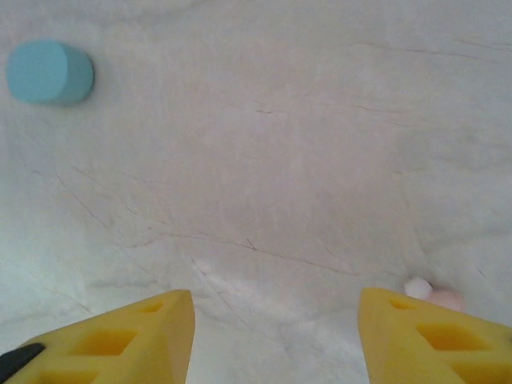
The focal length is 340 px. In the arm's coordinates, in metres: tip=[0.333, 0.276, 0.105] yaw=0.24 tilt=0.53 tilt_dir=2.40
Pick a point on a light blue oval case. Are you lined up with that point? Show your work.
Light blue oval case: pixel (48, 72)
Going straight down, the gripper lands at: (328, 239)
Offset right in the image: about -0.175 m
Offset up in the image: about 0.104 m
Image right, in the arm's axes = (cos(yaw), sin(yaw)) = (cos(0.24), sin(0.24)) = (0.971, 0.238)
Image up, in the arm's axes = (-sin(yaw), cos(yaw)) = (-0.238, 0.971)
Move = offset right * image right + offset up * image up = -0.175 * (0.971, 0.238) + 0.104 * (-0.238, 0.971) = (-0.195, 0.059) m
Goal = tip + move = (0.333, 0.276) + (-0.195, 0.059) = (0.138, 0.335) m
Length of the move = sqrt((-0.195)^2 + 0.059^2) = 0.204 m
Lined up (within 0.02 m)? 0.204 >= 0.02, so no
